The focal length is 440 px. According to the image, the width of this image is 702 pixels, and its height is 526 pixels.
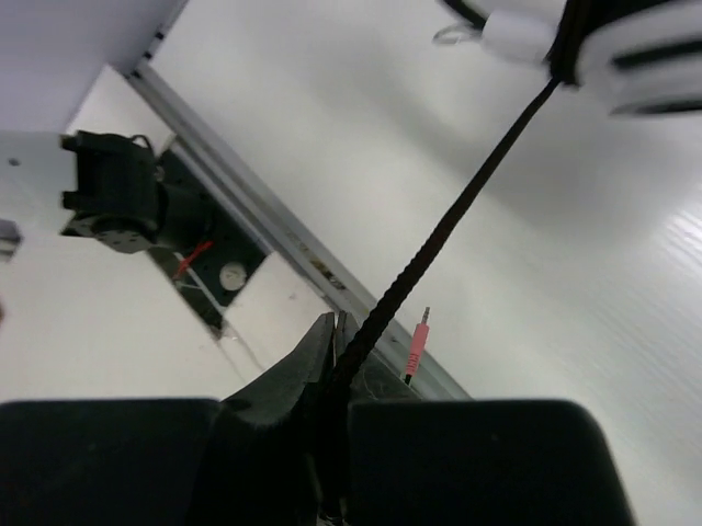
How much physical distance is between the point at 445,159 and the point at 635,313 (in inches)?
7.02

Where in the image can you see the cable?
[453,216]

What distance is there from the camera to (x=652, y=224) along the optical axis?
28.8 centimetres

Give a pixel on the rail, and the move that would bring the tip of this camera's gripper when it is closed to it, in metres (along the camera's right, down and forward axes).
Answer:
(275,247), offset (-0.069, -0.038, 0.269)

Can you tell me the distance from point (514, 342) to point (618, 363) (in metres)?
0.07

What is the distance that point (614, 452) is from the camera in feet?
0.94

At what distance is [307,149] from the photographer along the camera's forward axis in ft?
1.36

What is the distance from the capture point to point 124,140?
1.148 feet

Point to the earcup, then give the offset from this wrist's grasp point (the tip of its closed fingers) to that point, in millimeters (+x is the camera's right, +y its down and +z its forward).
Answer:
(647, 56), offset (118, -100, 16)

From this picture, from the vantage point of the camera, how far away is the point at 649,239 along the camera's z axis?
288 millimetres

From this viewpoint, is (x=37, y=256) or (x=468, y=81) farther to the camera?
(x=37, y=256)

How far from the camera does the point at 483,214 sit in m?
0.34

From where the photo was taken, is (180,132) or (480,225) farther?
(180,132)

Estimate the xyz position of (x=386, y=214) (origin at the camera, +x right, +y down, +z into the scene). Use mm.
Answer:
(29, -45, 373)

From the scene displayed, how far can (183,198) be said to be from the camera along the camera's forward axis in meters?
0.41

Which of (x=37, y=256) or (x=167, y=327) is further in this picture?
(x=37, y=256)

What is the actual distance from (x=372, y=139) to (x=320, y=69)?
0.10 meters

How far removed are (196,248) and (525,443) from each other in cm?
45.4

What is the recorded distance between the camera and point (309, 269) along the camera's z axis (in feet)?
1.32

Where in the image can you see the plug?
(417,345)

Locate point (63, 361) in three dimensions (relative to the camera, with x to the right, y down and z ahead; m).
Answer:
(-0.370, 0.121, 0.547)
